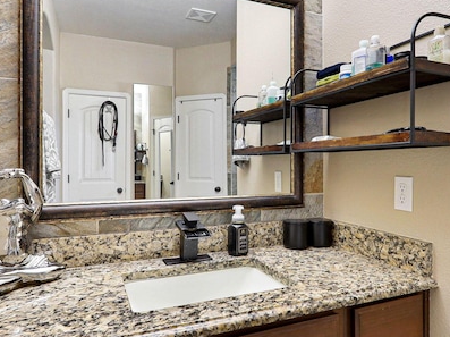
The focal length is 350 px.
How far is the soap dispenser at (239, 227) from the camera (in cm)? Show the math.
Opposite edges: (238, 204), (238, 256)
Physical span ≈ 20.9 cm
Span in pixels = 256 - 204 = 52 px
Distance from the camera = focal length × physical span / span in pixels = 350 × 20.9 / 52 = 140.7 cm
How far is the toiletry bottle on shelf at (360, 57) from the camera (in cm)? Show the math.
Opposite edges: (361, 40), (357, 74)
Physical span ≈ 11.7 cm
Span in pixels = √((361 - 357)² + (74 - 40)²) = 34 px
Distance from the camera = focal length × physical span / span in pixels = 350 × 11.7 / 34 = 120.4 cm
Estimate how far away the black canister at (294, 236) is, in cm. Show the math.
Opposite edges: (296, 218), (296, 249)
Physical span ≈ 13.5 cm
Span in pixels = 249 - 218 = 31 px
Distance from the camera = focal length × physical span / span in pixels = 350 × 13.5 / 31 = 152.4 cm
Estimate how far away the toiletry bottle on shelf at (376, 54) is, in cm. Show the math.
Opposite edges: (375, 35), (373, 69)
Physical span ≈ 11.3 cm
Span in pixels = √((375 - 373)² + (69 - 35)²) = 34 px
Distance from the camera = focal length × physical span / span in pixels = 350 × 11.3 / 34 = 116.3 cm
